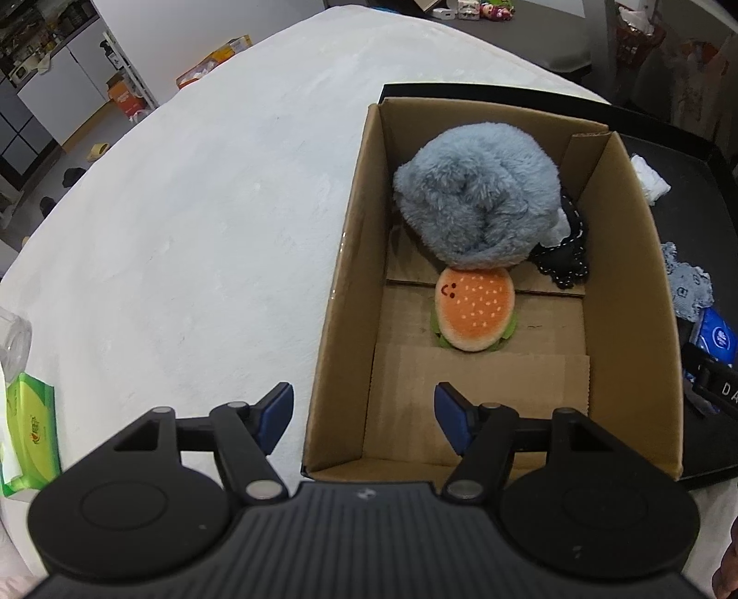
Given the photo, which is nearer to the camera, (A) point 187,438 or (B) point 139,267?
(A) point 187,438

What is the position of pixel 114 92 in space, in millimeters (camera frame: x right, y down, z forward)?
(-1367, -1175, 1209)

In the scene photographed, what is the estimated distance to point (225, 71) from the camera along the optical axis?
0.45 m

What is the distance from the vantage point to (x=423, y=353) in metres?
0.20

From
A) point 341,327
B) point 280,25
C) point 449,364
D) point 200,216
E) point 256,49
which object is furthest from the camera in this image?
point 280,25

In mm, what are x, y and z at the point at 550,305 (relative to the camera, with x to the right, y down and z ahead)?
(121, -1, 200)

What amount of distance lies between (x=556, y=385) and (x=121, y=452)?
0.21 meters

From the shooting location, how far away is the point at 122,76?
117.0cm

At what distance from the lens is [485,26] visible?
44.4cm

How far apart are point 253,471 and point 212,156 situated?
1.230 ft

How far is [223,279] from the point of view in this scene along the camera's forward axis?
0.26 m

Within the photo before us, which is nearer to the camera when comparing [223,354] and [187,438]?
[187,438]

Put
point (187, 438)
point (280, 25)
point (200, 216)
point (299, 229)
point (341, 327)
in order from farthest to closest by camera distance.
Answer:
point (280, 25) → point (200, 216) → point (299, 229) → point (341, 327) → point (187, 438)

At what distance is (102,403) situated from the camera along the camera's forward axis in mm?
236

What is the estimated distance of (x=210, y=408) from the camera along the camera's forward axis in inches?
8.55

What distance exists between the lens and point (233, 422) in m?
0.09

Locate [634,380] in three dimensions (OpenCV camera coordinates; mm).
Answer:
(129, 35, 123)

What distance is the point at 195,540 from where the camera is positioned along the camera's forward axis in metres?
0.04

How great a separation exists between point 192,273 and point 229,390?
11.5 centimetres

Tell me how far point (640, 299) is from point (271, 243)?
0.26 meters

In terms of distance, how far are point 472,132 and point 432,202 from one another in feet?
0.13

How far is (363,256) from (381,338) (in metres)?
0.07

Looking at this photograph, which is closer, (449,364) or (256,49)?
(449,364)
